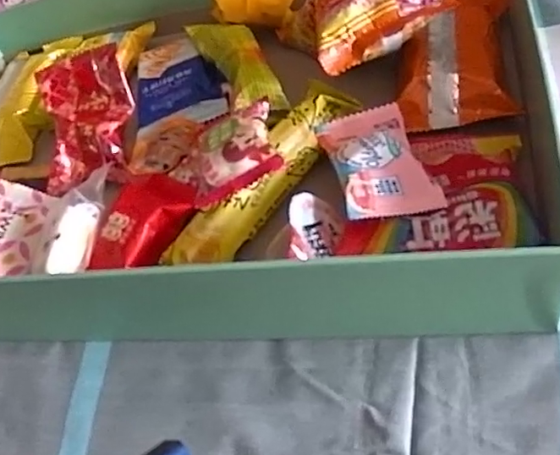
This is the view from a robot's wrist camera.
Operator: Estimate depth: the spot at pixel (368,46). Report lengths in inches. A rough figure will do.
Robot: 11 in
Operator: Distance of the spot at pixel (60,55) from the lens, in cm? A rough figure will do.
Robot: 42 cm
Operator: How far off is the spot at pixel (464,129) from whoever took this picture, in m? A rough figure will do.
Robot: 0.29 m
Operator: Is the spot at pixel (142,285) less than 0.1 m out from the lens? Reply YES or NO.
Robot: NO
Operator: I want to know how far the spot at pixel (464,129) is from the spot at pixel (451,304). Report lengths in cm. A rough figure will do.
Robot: 11 cm
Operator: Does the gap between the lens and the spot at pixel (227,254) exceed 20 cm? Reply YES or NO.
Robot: YES
